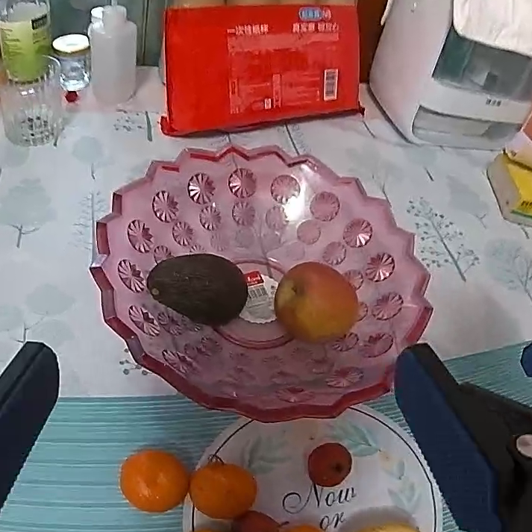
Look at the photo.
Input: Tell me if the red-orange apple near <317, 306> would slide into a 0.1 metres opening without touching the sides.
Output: yes
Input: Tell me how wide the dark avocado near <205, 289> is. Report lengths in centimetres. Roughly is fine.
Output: approx. 5 centimetres
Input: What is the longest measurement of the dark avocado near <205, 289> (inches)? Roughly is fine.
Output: approx. 3 inches
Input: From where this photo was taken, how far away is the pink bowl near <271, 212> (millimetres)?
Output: approx. 459 millimetres
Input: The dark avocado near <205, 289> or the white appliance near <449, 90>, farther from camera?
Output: the white appliance
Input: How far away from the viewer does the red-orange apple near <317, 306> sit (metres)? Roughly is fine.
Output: approx. 0.35 metres
